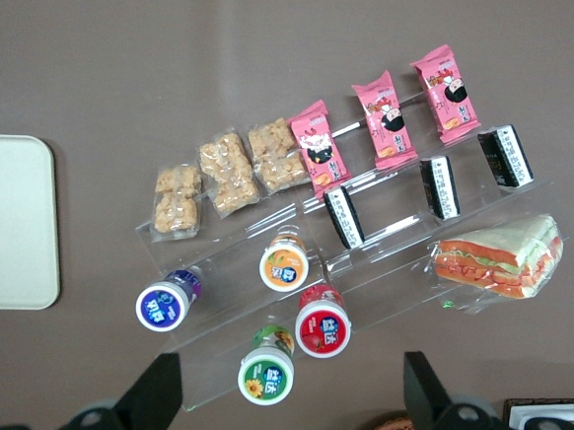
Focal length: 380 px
Whether the orange-capped bottle at (x=284, y=263) is to the gripper's right. Yes or no? -> no
lateral/vertical alignment correction for the green gum at (x=267, y=365)
Give it in cm. -> 4.3 centimeters left, 11.3 centimeters down
Does the red-capped bottle at (x=322, y=326) lie closer than 50 centimeters to the tips of the claw? Yes or no? -> yes
Determine the left-right offset of the blue-capped bottle at (x=169, y=300) from the fingertips. Give it in cm. -> 16.1 centimeters left
